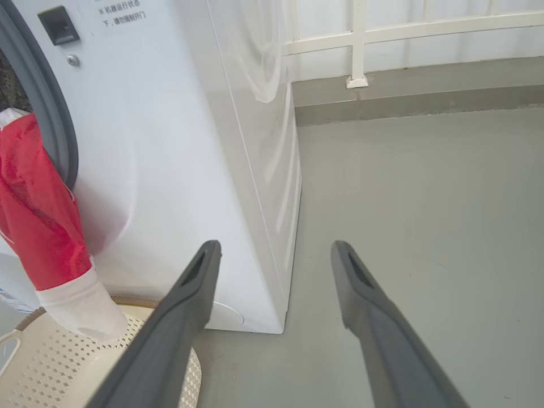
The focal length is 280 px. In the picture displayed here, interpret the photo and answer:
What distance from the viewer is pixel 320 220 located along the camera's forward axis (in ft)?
2.122

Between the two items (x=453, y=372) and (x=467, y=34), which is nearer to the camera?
(x=453, y=372)

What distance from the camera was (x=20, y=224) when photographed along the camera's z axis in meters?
0.273

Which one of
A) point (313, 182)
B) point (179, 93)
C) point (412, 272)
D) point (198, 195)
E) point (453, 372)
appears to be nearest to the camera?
point (179, 93)

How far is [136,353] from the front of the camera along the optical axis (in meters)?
0.058

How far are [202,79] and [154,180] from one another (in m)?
0.101

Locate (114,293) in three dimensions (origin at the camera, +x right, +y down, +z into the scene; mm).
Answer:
(-242, 137, 409)

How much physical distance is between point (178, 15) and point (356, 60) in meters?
0.970

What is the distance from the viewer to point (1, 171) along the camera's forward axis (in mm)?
271

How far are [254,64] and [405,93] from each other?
0.778m

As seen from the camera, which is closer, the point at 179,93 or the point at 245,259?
the point at 179,93

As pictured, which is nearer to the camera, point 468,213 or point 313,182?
point 468,213

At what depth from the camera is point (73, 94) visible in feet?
0.733

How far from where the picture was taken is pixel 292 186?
1.897ft

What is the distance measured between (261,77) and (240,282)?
25.5cm

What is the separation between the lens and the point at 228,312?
40.1 centimetres

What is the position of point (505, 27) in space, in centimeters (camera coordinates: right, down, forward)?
(74.1, -56.2, 89.9)

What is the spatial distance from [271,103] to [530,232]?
1.792ft

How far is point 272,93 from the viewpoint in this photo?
16.32 inches

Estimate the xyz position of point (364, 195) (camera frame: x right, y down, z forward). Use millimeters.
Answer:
(225, -20, 688)

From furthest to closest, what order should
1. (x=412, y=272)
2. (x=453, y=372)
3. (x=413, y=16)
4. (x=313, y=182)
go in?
1. (x=413, y=16)
2. (x=313, y=182)
3. (x=412, y=272)
4. (x=453, y=372)

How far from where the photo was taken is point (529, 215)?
0.551m

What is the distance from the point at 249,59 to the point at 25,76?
195 mm
